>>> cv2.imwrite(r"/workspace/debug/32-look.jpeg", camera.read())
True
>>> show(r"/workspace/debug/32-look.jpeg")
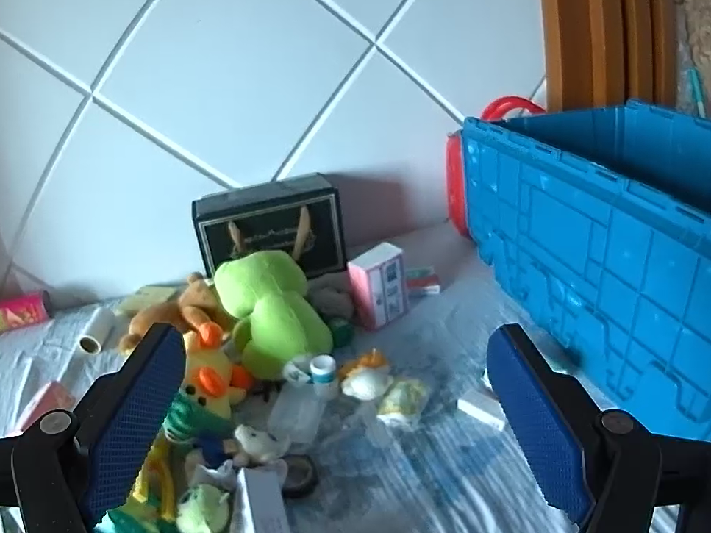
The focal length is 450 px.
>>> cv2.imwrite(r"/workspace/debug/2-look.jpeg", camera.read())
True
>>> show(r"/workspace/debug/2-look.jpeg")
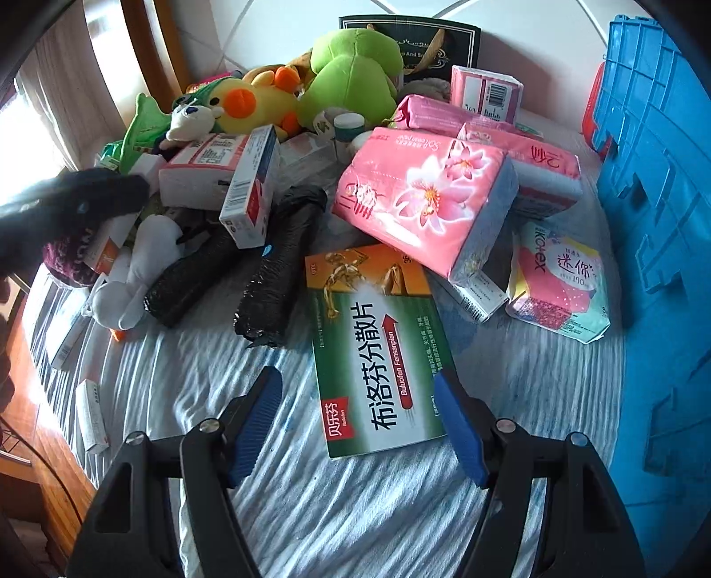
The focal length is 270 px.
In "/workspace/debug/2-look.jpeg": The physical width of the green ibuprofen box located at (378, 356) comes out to 82 millimetres.
